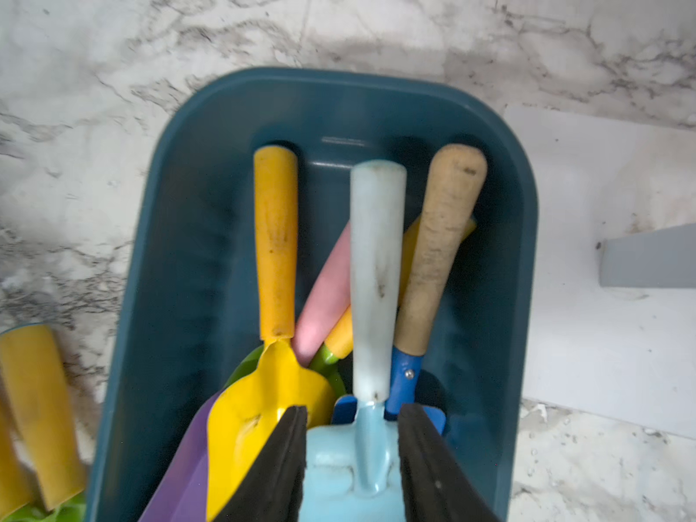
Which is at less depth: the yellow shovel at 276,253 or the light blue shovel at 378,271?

The light blue shovel

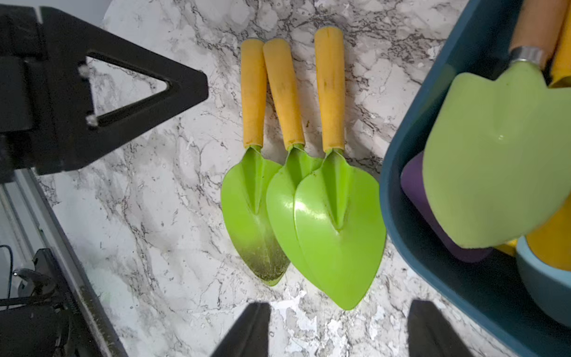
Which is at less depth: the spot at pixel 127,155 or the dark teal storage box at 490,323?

The dark teal storage box at 490,323

